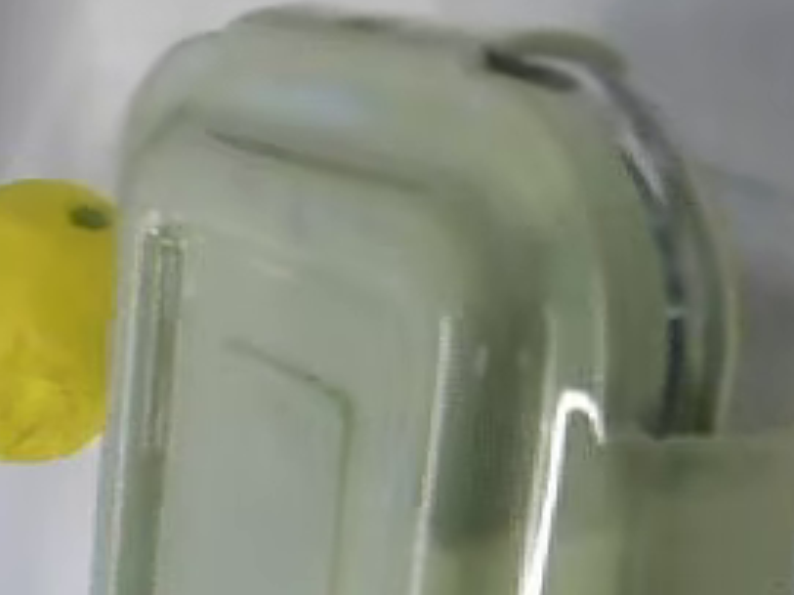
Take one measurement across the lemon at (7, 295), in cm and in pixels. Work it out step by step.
Real size ≈ 5.8 cm
Edge pixels: (7, 186), (7, 461)
Size in the image = 461 - 186 = 275 px
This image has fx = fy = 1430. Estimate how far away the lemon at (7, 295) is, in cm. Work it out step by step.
Depth = focal length * real size / size in the image = 1430 * 5.8 / 275 = 30.2 cm
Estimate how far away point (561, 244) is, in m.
0.139
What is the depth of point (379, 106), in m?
0.161
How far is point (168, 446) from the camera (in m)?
0.197
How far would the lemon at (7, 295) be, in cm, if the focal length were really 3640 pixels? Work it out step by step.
Depth = focal length * real size / size in the image = 3640 * 5.8 / 275 = 76.8 cm
